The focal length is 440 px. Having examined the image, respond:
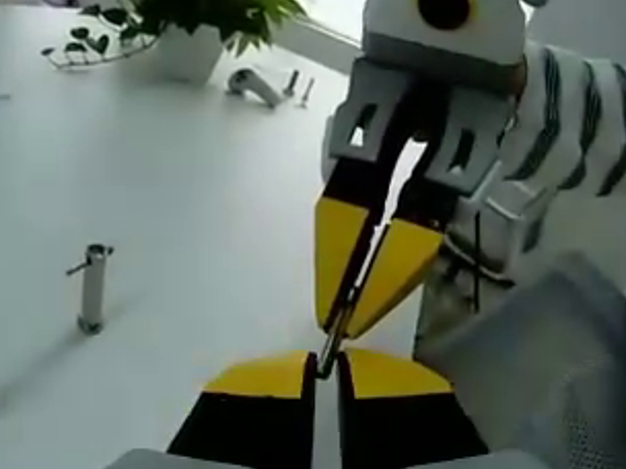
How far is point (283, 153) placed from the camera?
68.1 centimetres

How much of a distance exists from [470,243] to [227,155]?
1197 mm

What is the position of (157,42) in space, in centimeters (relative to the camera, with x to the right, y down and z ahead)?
(-31.2, -37.1, 76.3)

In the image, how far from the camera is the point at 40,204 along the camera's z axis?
1.073ft

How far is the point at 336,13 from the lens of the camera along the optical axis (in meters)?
2.244

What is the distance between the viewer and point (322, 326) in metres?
0.151

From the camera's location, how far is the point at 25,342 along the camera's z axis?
21.9cm

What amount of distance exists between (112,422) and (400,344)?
245mm

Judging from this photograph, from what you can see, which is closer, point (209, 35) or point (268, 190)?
point (268, 190)

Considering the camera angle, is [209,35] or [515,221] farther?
[515,221]

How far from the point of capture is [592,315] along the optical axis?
0.823 feet

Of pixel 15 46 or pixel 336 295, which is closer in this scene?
pixel 336 295

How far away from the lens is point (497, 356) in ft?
0.984

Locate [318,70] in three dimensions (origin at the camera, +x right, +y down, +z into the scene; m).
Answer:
(0.021, -0.658, 1.672)

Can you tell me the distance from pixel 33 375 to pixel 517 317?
1.077 feet

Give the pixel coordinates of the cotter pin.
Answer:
[330,350]

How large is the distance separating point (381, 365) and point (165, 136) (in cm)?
52.3

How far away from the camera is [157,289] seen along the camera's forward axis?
31.6 cm
